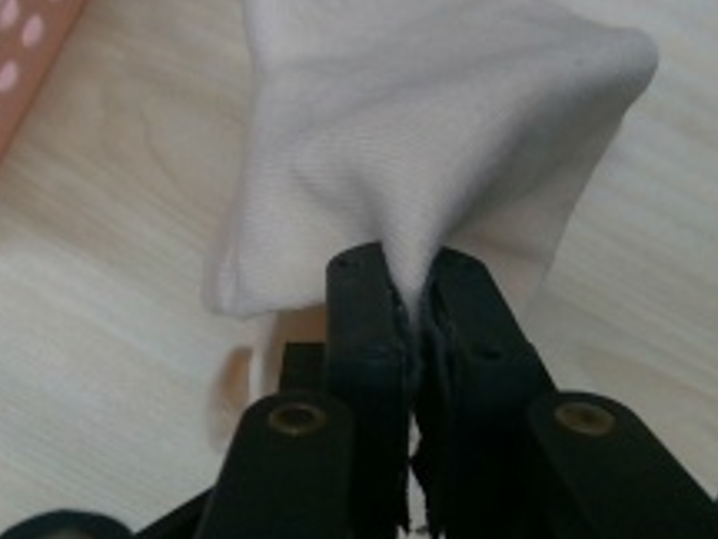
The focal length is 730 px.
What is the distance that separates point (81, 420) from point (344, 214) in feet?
0.459

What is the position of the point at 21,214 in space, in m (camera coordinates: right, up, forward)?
(-0.106, 0.017, 0.223)

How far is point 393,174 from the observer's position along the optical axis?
11.2 centimetres

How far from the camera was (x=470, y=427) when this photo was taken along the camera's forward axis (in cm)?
7.8

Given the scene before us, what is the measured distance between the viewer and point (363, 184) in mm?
118

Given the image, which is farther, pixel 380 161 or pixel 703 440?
pixel 703 440

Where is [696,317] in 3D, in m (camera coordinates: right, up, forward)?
(0.103, -0.015, 0.223)

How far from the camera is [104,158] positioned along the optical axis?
8.77 inches

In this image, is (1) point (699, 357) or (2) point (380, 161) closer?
(2) point (380, 161)

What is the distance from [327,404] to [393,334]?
14mm

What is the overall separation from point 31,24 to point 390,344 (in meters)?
0.167

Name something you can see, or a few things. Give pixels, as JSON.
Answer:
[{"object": "beige sock", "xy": [417, 111]}]

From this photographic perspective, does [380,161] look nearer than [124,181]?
Yes

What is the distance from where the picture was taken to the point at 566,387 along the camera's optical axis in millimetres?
223

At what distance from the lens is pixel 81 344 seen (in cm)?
22.4

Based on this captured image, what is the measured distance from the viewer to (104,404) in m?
0.224

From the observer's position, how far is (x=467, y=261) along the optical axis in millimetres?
113

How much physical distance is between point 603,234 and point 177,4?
14.9cm
